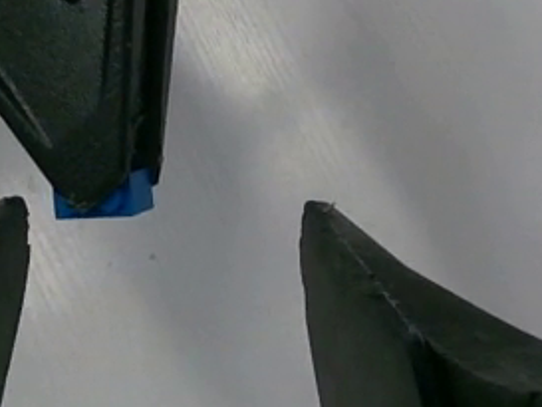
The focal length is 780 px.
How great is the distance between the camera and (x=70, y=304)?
402 mm

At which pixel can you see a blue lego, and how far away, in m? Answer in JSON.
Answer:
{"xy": [104, 197], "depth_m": 0.135}

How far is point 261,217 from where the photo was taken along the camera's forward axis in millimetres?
404

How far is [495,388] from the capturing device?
0.217 ft

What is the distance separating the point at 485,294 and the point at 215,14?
19.7 centimetres

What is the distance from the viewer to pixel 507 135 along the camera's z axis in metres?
0.405

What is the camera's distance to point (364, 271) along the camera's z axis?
10.9 cm

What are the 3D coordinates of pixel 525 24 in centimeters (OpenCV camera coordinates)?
(13.0, -9.3, 40.9)

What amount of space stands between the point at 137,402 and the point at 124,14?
303mm

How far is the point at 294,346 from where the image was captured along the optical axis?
399 millimetres

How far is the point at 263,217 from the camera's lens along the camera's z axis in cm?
40.4

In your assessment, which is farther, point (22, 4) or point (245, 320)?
point (245, 320)

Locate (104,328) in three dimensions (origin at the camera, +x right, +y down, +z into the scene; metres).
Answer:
(-0.086, 0.064, 0.400)

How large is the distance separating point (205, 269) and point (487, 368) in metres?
0.330

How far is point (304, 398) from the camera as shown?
39.7cm

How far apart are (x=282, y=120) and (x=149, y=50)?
0.895 ft
